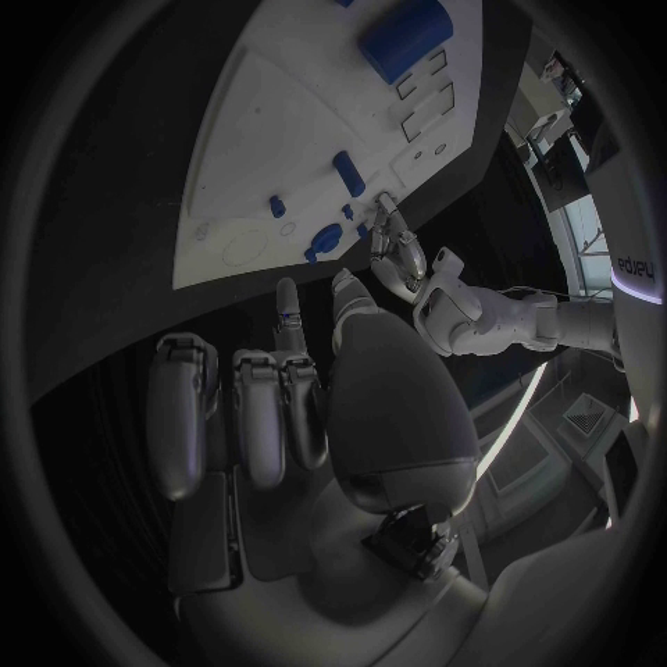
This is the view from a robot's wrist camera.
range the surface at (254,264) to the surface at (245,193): 145 mm
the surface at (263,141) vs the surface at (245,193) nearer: the surface at (263,141)
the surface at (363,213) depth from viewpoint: 318 mm
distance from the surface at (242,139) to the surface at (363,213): 270 mm
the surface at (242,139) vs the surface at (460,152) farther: the surface at (460,152)
